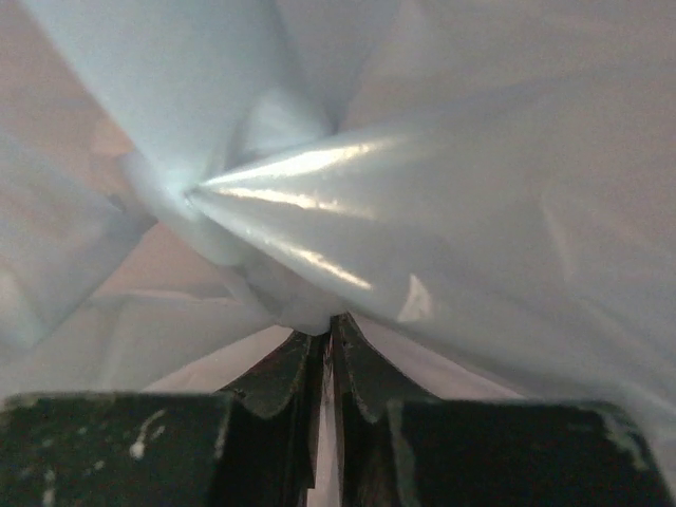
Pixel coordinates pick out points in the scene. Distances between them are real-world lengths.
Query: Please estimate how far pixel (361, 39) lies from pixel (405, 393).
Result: 13.5 cm
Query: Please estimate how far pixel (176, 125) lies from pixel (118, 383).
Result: 12.1 cm
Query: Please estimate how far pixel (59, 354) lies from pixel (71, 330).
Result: 1.2 cm
